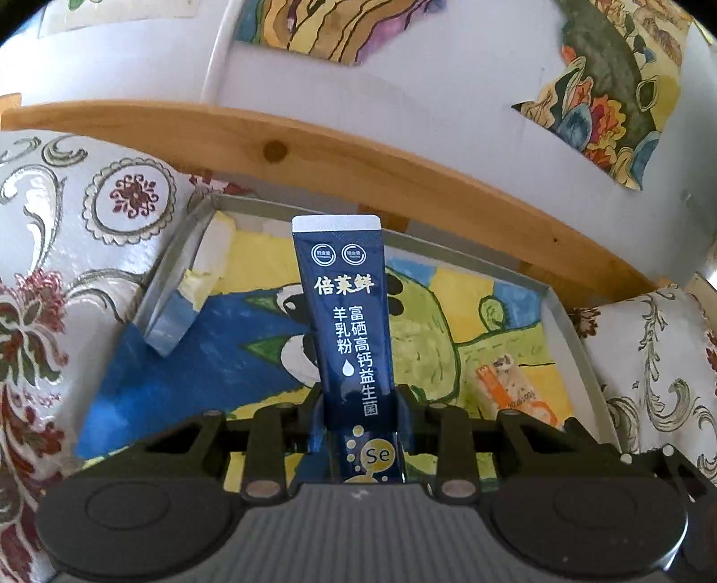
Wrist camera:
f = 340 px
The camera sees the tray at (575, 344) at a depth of twenty-eight centimetres.
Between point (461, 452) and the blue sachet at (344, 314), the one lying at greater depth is the blue sachet at (344, 314).
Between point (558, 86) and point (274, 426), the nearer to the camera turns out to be point (274, 426).
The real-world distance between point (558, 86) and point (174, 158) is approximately thirty-nine centimetres.
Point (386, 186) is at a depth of twenty-seven centimetres.
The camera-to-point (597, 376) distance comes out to twenty-six centimetres.
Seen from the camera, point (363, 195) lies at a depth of twenty-seven centimetres.
